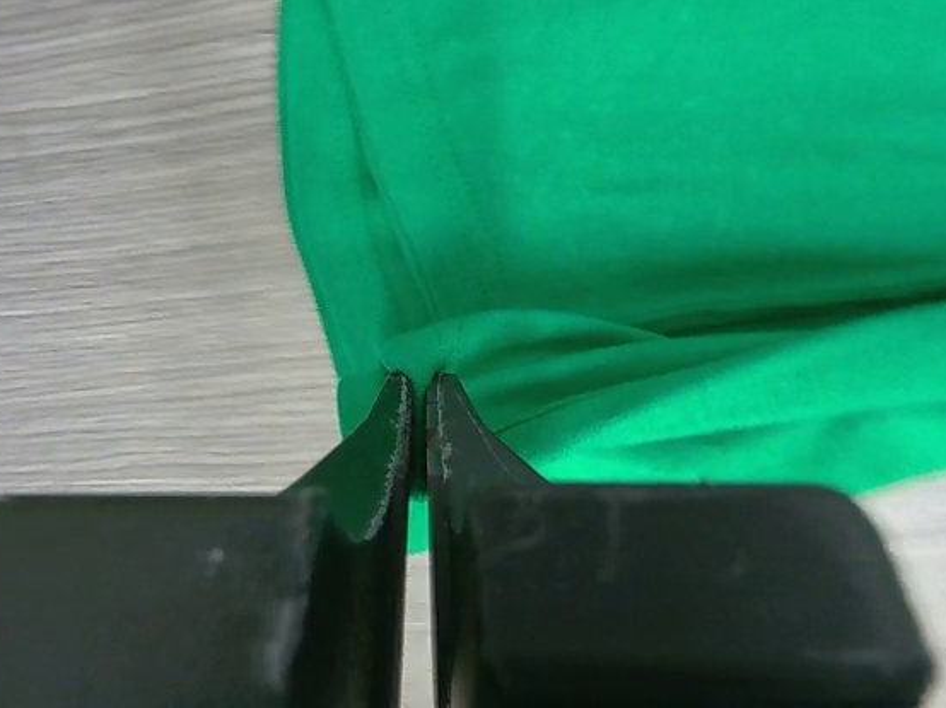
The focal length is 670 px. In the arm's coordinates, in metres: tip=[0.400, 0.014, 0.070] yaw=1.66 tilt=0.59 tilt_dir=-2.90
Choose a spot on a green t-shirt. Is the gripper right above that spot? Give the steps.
Green t-shirt: at (634, 154)
Going straight down, the gripper lands at: (441, 325)
Gap right in the picture ≈ 0.050 m
Gap up in the picture ≈ 0.047 m
Picture right, in the arm's axes = (cos(yaw), sin(yaw)) = (cos(1.66), sin(1.66)) = (-0.089, 0.996)
Picture up, in the arm's axes = (-sin(yaw), cos(yaw)) = (-0.996, -0.089)
Move = gap right · picture right + gap up · picture up = 0.050 · (-0.089, 0.996) + 0.047 · (-0.996, -0.089) = (-0.051, 0.046) m
Goal = tip + move = (0.400, 0.014) + (-0.051, 0.046) = (0.349, 0.060) m
Length of the move = √((-0.051)² + 0.046²) = 0.069 m
Lined up (within 0.02 m)? 0.069 ≥ 0.02, so no
